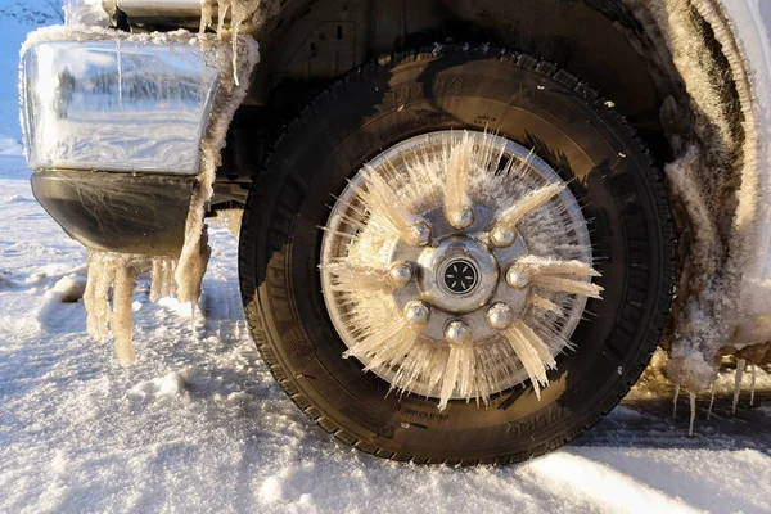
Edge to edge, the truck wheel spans 0.8 meters.
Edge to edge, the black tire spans 0.8 meters.
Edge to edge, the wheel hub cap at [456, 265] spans 0.5 meters.
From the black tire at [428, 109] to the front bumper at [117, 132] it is 0.5 meters.
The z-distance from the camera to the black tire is 1.3 meters.
